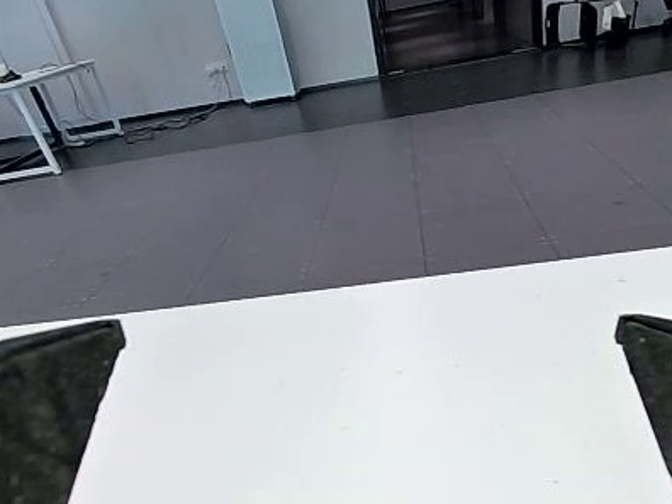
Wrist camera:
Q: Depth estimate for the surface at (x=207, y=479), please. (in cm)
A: about 33.9 cm
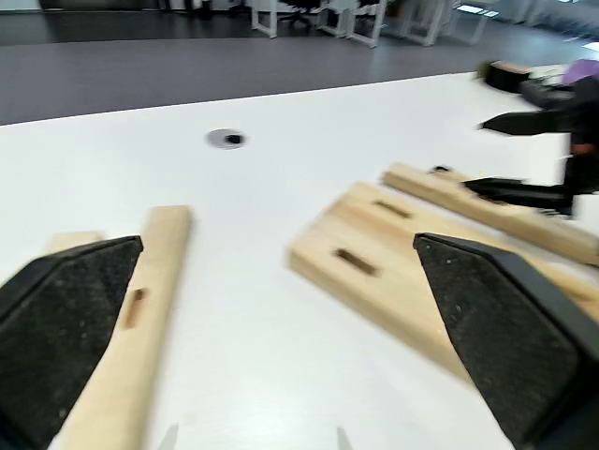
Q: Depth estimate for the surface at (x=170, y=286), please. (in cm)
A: about 22.2 cm
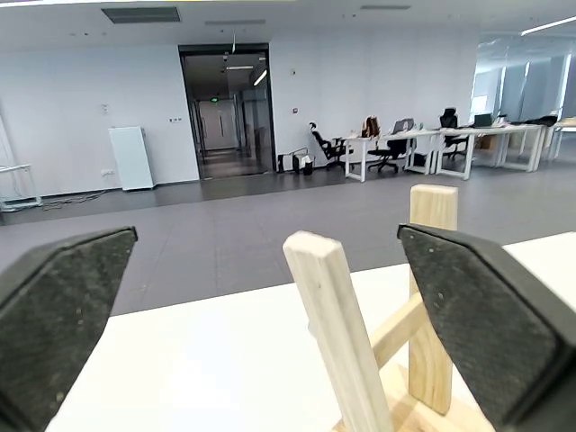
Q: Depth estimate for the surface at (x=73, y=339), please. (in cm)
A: about 6.8 cm
